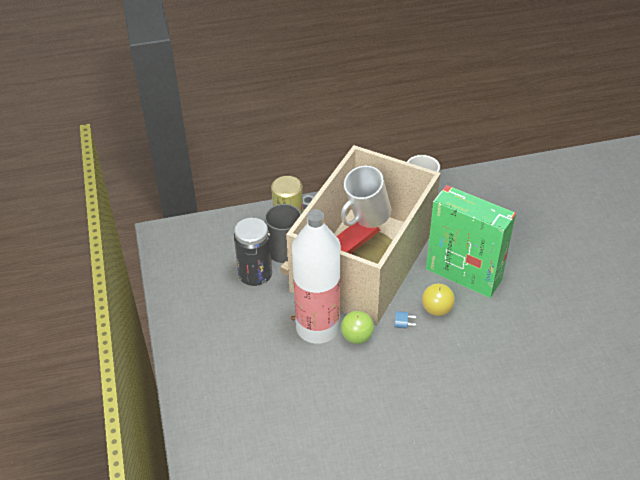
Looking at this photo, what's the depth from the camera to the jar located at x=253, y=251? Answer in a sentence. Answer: From where the picture was taken, the jar located at x=253, y=251 is about 1.7 metres away.
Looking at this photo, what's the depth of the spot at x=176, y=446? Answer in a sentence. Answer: From where the picture was taken, the spot at x=176, y=446 is about 1.6 metres away.
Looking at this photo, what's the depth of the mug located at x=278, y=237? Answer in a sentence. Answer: From where the picture was taken, the mug located at x=278, y=237 is about 1.8 metres away.
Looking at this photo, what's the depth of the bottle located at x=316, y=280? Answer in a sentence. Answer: From where the picture was taken, the bottle located at x=316, y=280 is about 1.6 metres away.
